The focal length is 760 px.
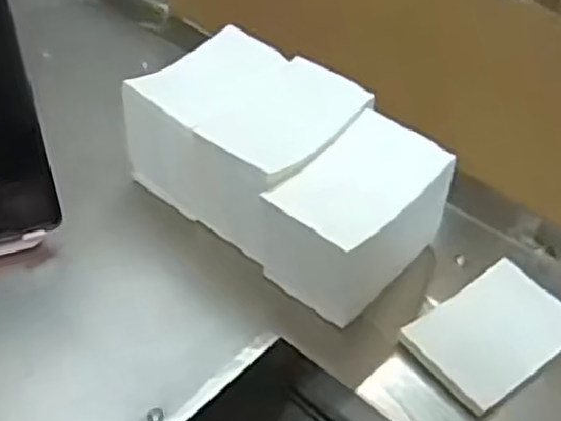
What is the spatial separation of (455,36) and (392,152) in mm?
92

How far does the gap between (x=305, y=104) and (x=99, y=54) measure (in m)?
0.277

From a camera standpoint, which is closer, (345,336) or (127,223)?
(345,336)

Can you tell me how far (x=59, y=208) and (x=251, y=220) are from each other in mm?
132

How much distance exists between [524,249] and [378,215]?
15.1 cm

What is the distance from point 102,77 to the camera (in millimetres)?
656

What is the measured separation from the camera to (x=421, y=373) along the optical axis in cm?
45.3

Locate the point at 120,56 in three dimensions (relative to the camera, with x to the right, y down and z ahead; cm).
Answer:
(-14.7, -14.2, 68.2)

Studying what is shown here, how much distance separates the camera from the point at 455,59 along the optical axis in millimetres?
492

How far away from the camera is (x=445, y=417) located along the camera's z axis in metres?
0.439

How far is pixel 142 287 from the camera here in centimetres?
51.3

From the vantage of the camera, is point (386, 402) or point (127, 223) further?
point (127, 223)

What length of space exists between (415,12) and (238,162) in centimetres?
15.7

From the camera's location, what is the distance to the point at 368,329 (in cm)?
47.5

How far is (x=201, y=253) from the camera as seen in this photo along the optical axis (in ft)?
1.707

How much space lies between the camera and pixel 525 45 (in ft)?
1.515

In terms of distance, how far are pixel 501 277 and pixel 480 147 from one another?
8.6cm

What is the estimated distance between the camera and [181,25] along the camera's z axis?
67.4cm

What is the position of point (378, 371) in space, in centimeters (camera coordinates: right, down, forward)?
(5.7, 9.4, 45.2)

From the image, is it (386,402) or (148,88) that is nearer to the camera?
(386,402)

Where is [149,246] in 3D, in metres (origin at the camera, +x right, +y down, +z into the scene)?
(-0.092, 0.025, 0.527)
